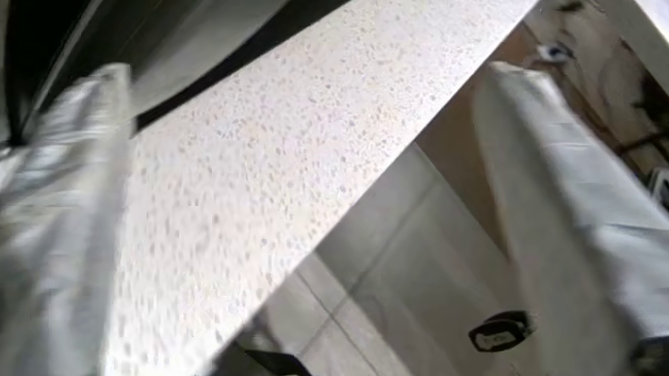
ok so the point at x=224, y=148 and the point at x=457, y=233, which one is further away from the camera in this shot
point at x=457, y=233
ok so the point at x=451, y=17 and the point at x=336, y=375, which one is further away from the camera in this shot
point at x=336, y=375
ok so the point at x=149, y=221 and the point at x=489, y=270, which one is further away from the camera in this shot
point at x=489, y=270
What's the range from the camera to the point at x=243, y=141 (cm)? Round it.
34
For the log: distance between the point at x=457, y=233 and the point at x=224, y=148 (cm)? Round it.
144
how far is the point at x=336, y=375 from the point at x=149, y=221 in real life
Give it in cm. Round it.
110
